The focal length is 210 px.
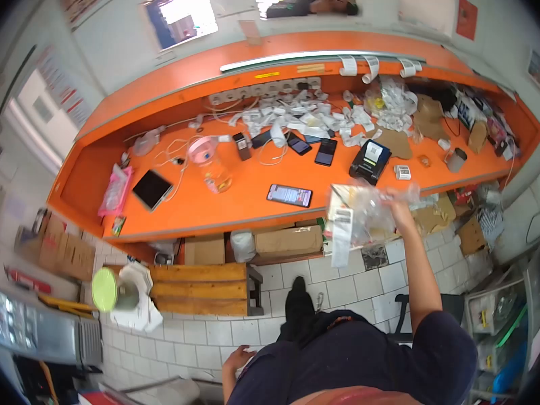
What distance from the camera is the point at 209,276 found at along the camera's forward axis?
1071 mm

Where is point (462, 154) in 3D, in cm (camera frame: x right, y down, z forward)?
(96.6, -23.3, 68.0)

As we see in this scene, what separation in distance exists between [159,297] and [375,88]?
5.688 ft

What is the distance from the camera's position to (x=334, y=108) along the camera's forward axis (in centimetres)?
104.8

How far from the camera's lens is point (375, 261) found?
4.456 ft

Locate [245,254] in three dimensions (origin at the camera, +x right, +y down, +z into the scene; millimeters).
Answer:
(-158, 333, 1296)

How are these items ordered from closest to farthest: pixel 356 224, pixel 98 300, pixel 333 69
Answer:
pixel 356 224 < pixel 333 69 < pixel 98 300

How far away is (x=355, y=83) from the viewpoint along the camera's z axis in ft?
3.421

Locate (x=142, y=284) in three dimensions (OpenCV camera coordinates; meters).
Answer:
(-0.802, 0.521, 1.052)

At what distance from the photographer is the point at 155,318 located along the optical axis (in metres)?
0.968

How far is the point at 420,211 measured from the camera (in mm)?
1112

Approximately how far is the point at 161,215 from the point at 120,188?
0.376 metres

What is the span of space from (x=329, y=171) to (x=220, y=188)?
462 millimetres

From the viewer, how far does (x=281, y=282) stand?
141.4cm

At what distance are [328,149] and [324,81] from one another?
1.564 feet

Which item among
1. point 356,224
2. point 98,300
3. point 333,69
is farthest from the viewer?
point 98,300

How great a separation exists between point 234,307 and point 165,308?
0.438 meters

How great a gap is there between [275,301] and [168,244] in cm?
87.7

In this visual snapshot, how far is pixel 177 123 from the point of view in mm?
1225

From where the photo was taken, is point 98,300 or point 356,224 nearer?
point 356,224

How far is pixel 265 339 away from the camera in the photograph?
1.211 metres

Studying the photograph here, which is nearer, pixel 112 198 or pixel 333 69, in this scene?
pixel 333 69

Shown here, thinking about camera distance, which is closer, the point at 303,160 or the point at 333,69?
the point at 333,69
